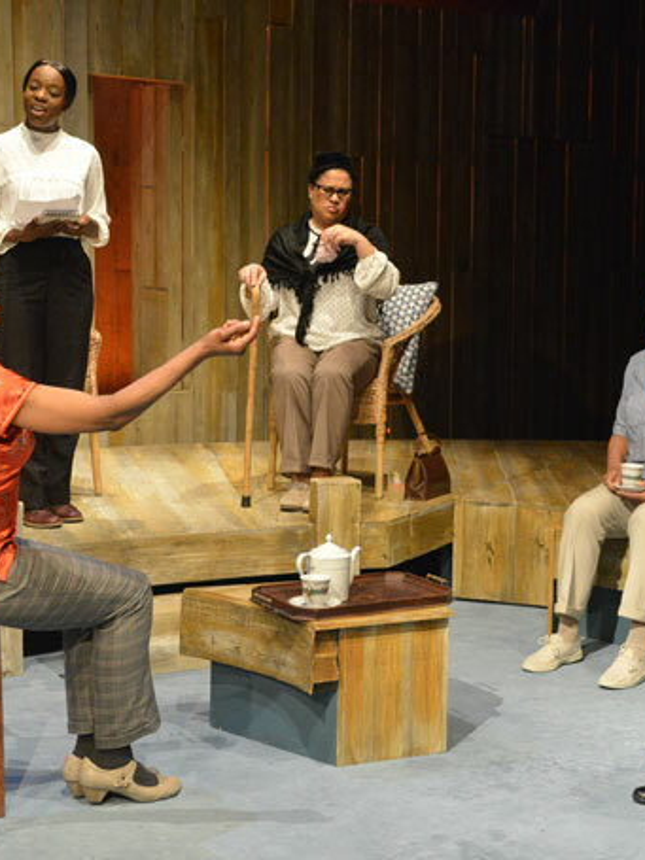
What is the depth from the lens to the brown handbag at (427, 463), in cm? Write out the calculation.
Edges: (424, 434), (424, 500)
Real size parallel to the image plane: about 25.5 cm
Apparent size = 500 - 434 = 66 px
Focal length: about 1370 px
Distance = focal length * real size / apparent size = 1370 * 25.5 / 66 = 529.3 cm
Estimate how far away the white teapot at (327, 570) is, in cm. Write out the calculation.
Edges: (326, 533), (326, 607)
Real size parallel to the image plane: about 19.1 cm
Apparent size = 607 - 533 = 74 px
Distance = focal length * real size / apparent size = 1370 * 19.1 / 74 = 353.6 cm
